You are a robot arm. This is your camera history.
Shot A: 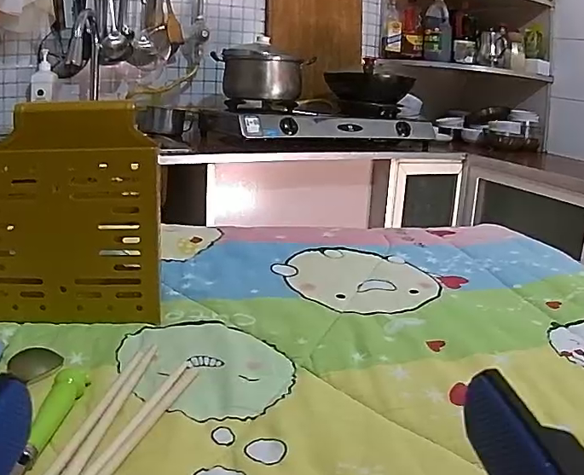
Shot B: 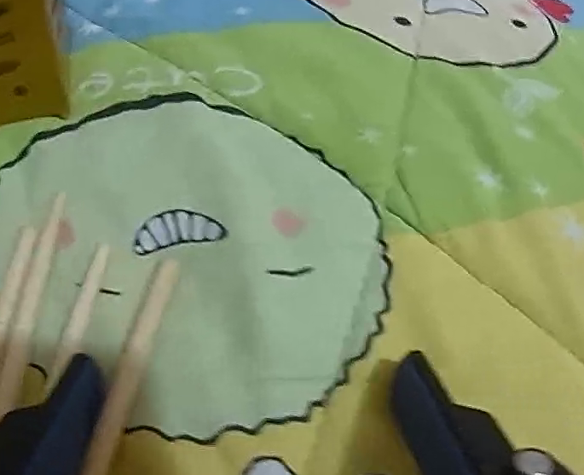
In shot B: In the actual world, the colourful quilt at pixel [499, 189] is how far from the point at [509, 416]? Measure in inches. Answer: 3.0
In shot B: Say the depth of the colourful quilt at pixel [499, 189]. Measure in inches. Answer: 6.4
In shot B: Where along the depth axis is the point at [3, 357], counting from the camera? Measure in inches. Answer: 4.4
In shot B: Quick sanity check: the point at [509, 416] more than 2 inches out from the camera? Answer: yes
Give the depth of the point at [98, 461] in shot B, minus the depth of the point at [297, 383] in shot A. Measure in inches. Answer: -8.4
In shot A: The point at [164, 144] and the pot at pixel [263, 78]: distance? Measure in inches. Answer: 13.8
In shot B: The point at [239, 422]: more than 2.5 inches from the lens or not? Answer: yes
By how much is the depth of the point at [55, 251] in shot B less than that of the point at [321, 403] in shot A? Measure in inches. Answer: 6.3
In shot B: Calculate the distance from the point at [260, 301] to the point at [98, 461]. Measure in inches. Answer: 2.2
